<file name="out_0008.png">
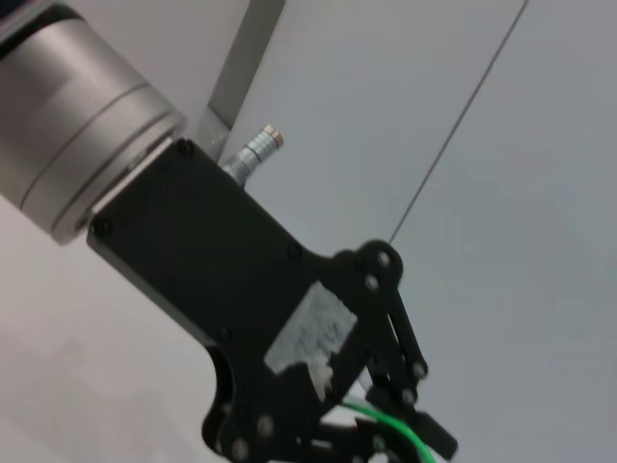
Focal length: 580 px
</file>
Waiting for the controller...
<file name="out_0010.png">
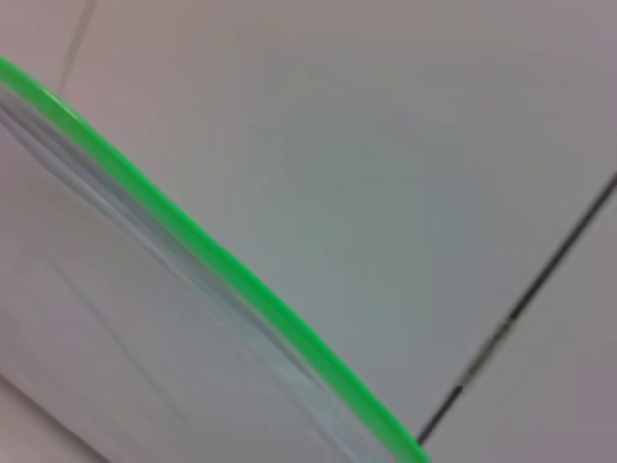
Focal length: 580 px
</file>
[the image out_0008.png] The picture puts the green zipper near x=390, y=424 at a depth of 123 mm.
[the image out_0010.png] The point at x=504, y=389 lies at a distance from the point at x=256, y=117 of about 229 mm.
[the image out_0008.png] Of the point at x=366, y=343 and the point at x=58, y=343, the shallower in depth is the point at x=366, y=343.
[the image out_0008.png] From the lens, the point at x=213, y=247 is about 121 mm away.
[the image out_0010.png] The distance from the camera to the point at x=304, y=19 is 367 mm.
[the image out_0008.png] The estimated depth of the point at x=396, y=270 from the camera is 130 mm.
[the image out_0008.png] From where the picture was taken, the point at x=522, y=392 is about 415 mm away.
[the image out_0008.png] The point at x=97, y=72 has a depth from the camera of 112 mm.
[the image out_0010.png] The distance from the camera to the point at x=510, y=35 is 299 mm.
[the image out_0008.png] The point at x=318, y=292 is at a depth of 124 mm.
